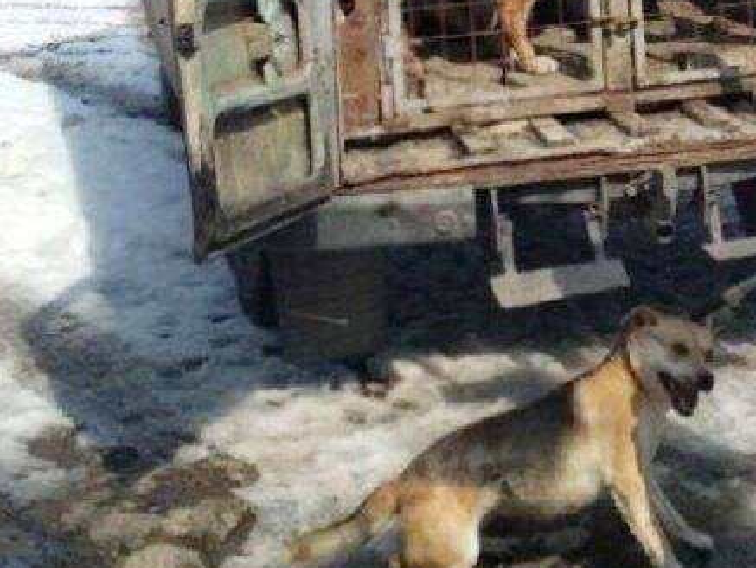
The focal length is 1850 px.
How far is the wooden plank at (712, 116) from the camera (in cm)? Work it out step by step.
Opposite edges: (681, 103), (738, 130)
Actual size ≈ 19.6 cm
Size in pixels = sqrt((738 - 681)^2 + (130 - 103)^2) = 63 px
Depth = focal length * actual size / size in pixels = 1850 * 19.6 / 63 = 575.6 cm
